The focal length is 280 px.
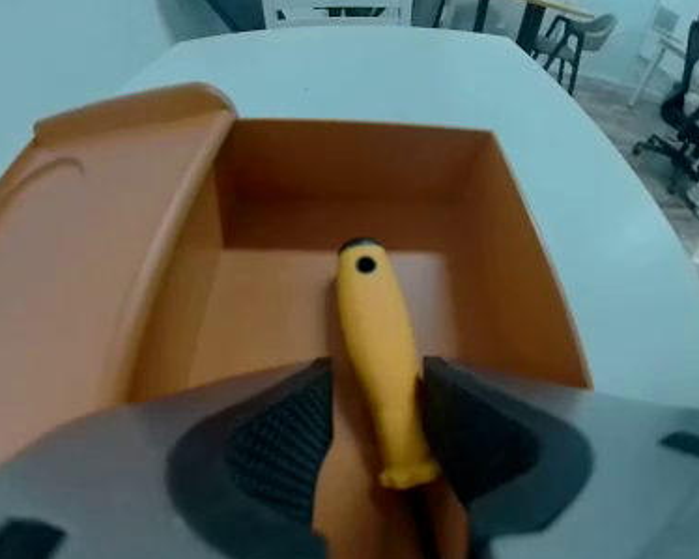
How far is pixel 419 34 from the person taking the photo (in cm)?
31.7

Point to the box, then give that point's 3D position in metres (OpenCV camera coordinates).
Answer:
[348,165], at (-0.001, -0.057, 0.135)

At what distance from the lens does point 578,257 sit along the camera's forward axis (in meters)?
0.140

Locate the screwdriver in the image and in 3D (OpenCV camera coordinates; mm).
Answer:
(370, 315), at (8, 14, 109)

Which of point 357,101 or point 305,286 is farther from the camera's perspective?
point 357,101

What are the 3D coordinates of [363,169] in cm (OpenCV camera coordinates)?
(0.7, -5.6, 13.6)

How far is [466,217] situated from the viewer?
0.480 ft

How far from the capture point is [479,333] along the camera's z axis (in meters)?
0.121

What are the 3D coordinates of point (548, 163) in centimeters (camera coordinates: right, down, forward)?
(15.8, -8.7, 17.7)

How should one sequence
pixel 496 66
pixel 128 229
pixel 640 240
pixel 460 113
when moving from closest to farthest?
pixel 128 229 < pixel 640 240 < pixel 460 113 < pixel 496 66

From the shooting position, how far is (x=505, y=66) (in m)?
0.262

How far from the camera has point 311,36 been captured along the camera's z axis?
0.323m

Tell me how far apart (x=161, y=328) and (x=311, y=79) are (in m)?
0.277

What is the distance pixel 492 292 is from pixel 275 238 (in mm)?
111

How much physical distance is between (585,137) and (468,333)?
0.795 ft

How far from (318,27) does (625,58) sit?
3.504 m

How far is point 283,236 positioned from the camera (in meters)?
0.148

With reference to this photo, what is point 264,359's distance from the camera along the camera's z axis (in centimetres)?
12.1

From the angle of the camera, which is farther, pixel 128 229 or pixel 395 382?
pixel 395 382
